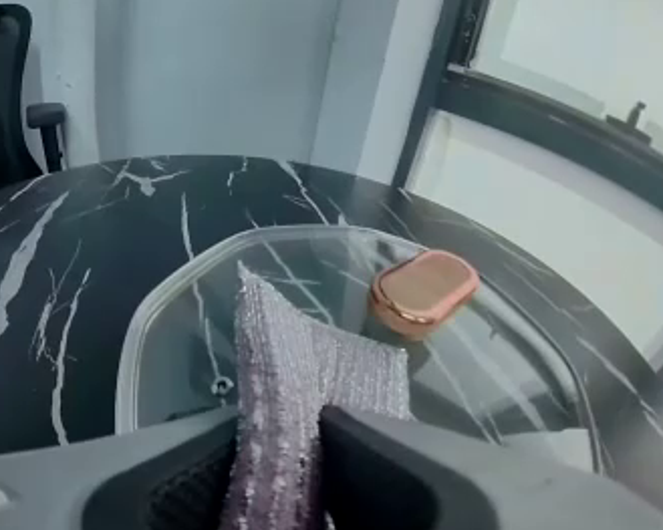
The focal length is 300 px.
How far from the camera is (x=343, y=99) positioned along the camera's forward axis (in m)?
0.45

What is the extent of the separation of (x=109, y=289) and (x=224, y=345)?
0.10 m

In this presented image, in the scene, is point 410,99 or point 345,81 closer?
point 345,81

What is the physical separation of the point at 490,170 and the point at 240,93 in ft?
1.99

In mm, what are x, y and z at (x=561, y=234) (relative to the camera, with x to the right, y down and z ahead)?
(574, -70, 668)

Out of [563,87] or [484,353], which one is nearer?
[484,353]

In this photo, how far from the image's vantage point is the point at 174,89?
622 mm

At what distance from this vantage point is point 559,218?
656mm

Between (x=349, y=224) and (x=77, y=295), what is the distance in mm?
268

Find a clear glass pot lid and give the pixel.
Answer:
(190, 335)

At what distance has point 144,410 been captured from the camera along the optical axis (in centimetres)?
12.6

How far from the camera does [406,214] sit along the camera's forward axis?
39.8cm

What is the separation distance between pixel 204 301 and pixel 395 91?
1.592ft

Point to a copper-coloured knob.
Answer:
[426, 295]

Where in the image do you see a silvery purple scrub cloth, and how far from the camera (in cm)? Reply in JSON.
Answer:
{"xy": [289, 422], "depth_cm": 8.1}

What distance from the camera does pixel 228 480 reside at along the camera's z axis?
7.4 cm

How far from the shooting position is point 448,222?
0.41 m

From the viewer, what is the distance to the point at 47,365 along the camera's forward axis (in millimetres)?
122

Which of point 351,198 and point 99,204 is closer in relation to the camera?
point 99,204

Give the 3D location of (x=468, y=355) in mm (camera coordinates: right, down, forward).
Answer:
(101, 66, 211)
